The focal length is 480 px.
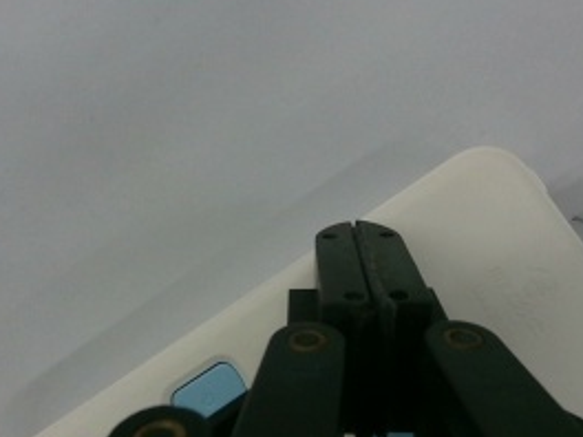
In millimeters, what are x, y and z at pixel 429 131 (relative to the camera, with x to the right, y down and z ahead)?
(41, -26, 142)

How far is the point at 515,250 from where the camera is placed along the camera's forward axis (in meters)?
0.107

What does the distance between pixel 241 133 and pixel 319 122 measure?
0.024 m

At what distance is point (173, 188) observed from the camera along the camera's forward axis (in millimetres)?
152

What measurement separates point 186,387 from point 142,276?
0.047 m

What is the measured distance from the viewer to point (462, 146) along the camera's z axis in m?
0.140

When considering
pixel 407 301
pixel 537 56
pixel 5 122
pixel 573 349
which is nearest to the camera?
pixel 407 301

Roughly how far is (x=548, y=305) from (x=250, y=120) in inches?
3.86

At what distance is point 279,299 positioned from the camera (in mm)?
114

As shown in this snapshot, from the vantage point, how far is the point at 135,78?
0.158 metres

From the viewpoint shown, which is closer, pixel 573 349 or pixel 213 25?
pixel 573 349

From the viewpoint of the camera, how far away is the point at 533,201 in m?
0.108

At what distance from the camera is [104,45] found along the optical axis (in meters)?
0.160

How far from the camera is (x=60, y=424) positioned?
12.0 cm

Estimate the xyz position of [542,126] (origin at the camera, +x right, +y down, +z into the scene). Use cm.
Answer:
(7.4, -2.7, 13.7)

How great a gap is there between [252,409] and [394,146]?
0.339ft

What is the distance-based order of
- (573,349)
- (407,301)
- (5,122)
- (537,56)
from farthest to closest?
1. (5,122)
2. (537,56)
3. (573,349)
4. (407,301)

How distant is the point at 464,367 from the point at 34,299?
0.140m

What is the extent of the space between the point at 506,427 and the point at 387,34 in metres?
0.124

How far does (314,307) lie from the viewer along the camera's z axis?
8.8 cm

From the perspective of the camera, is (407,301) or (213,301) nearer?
(407,301)

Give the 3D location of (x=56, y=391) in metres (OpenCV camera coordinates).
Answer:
(-0.073, 0.054, 0.152)

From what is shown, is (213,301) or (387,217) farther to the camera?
(213,301)
